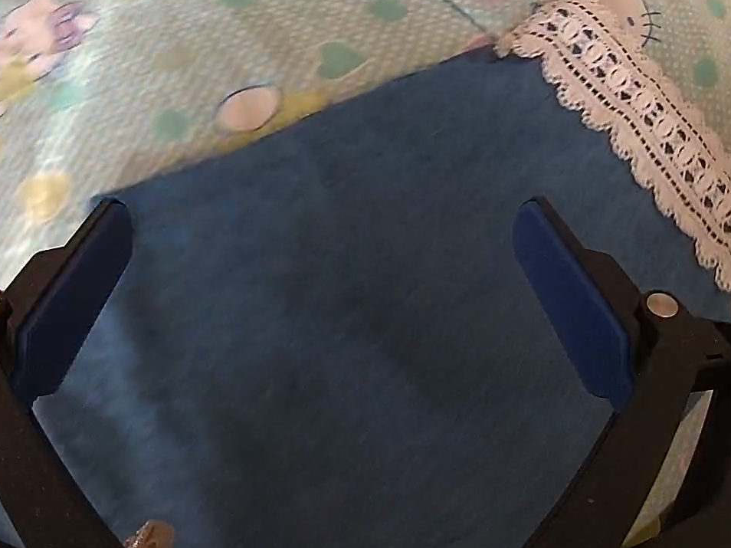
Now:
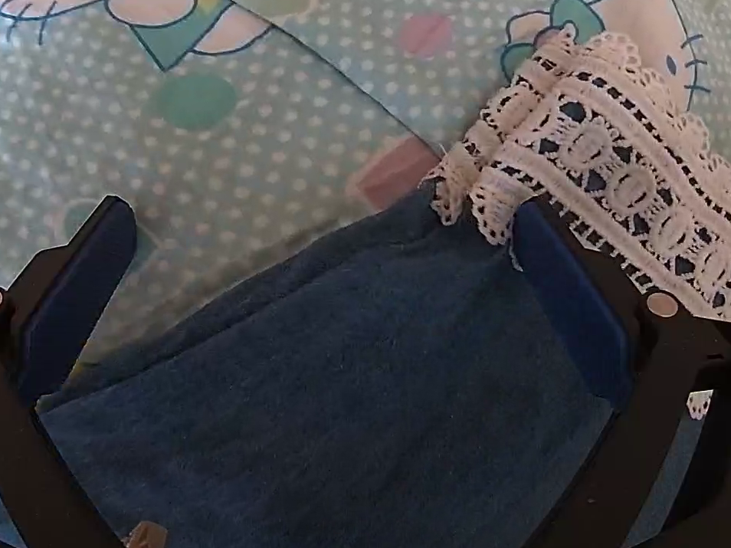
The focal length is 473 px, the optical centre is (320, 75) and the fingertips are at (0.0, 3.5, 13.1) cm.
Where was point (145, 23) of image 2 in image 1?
out of view
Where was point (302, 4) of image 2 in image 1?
out of view
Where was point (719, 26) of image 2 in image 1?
[677, 11]
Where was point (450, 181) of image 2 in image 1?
[502, 44]
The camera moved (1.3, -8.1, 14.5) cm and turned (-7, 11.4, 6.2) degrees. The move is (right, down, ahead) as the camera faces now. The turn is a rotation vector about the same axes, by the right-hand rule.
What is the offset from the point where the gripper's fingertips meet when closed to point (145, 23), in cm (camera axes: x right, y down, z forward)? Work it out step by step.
Match in image 1: out of view, so can't triangulate
Depth ≈ 13.7 cm
Right of the camera ≈ -5.3 cm
Down from the camera ≈ -1.6 cm
From the fingertips = (right, down, depth) − fingertips = (-5.3, -1.6, 13.7) − (0.0, 3.5, 13.1) = (-5.3, -5.1, 0.6) cm
If I closed now, would that point be between the fingertips? no
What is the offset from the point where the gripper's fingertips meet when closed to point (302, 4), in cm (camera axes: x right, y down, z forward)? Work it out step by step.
Match in image 1: out of view, so can't triangulate
Depth ≈ 14.3 cm
Right of the camera = (x − centre x) × depth ÷ focal length = (302 − 320) × 14.3 ÷ 473 = -0.5 cm
Down from the camera = (y − centre y) × depth ÷ focal length = (4 − 75) × 14.3 ÷ 473 = -2.1 cm
From the fingertips = (right, down, depth) − fingertips = (-0.5, -2.1, 14.3) − (0.0, 3.5, 13.1) = (-0.5, -5.6, 1.2) cm
If I closed now, would that point be between the fingertips? no
